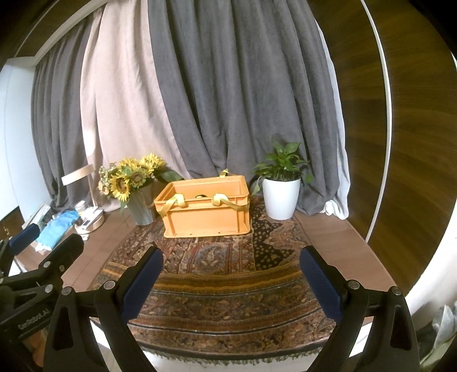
Question: Give your best guess for how wide the white ribbed plant pot at <280, 195> is. Tell me briefly.
Answer: Looks like 12.1 cm.

Question: Which is nearest the camera out of the white potted plant at <283, 168> and the patterned rug at <226, 298>? Answer in a sentence.
Answer: The patterned rug is closest.

Question: What is the depth value of the white ribbed plant pot at <280, 195>? Tell me briefly.
Answer: About 58.3 cm.

